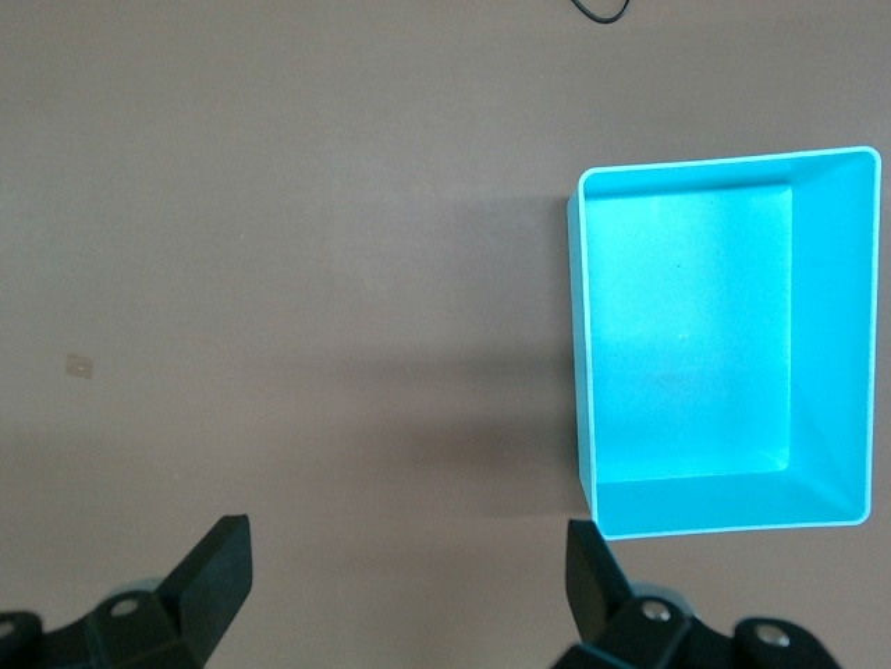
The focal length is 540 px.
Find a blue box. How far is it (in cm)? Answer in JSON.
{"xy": [726, 272], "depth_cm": 53.8}
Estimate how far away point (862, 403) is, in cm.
45.4
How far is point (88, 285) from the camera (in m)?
0.56
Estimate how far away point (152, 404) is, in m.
0.57
